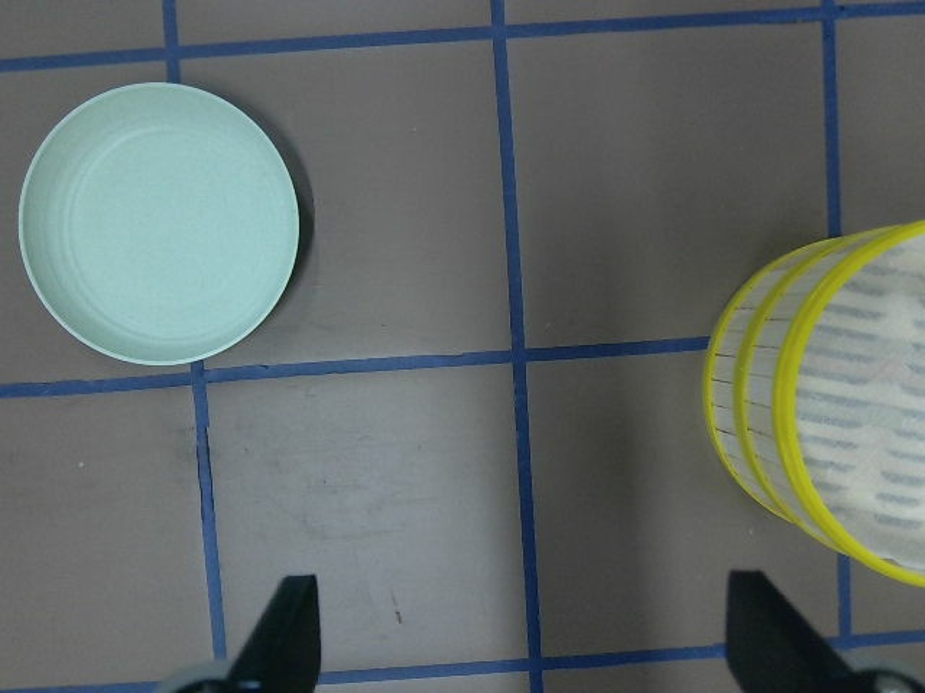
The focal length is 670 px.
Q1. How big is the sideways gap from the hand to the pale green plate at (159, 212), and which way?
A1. The left-right offset of the pale green plate with respect to the end effector is 24 cm left.

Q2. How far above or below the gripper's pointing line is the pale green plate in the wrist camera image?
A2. Measured in the wrist cam image, the pale green plate's vertical distance from the end effector's aim line is 12 cm up.

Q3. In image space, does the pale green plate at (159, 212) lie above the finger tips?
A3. Yes.

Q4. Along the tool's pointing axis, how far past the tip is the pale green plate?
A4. Counting only the direction the gripper points, the pale green plate is ahead of the jaw tips by 35 cm.

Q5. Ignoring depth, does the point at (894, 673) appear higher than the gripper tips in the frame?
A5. No.

